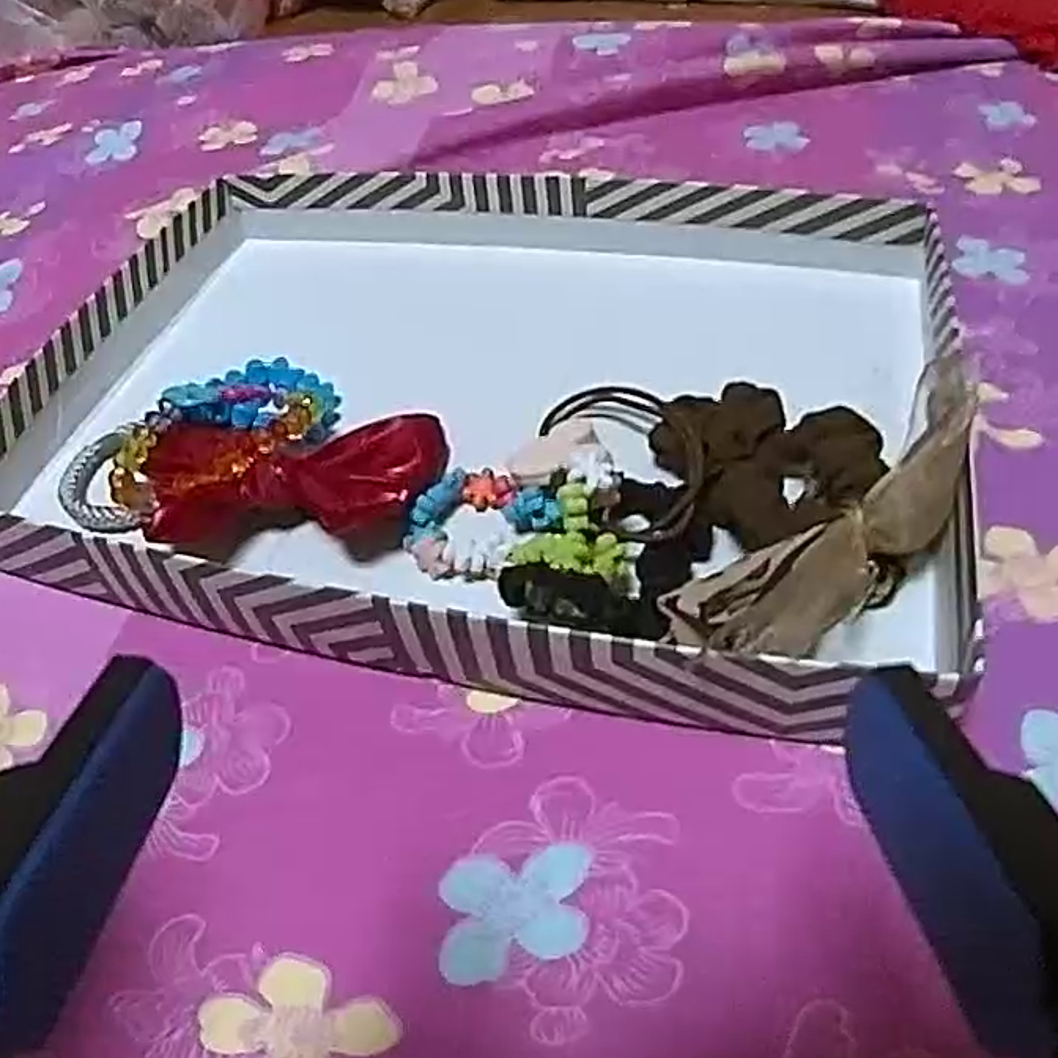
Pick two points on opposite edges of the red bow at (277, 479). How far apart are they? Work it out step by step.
True size ≈ 9.5 cm
Endpoints: (154, 484), (440, 474)
Apparent size = √((440 − 154)² + (484 − 474)²) = 286 px
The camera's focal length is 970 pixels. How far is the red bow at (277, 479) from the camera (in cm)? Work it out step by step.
Depth = focal length × true size ÷ apparent size = 970 × 9.5 ÷ 286 = 32.2 cm
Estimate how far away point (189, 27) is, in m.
0.84
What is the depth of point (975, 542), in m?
0.22
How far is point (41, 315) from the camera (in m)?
0.45
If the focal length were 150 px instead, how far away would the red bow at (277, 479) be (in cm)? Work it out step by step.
Depth = focal length × true size ÷ apparent size = 150 × 9.5 ÷ 286 = 5.0 cm
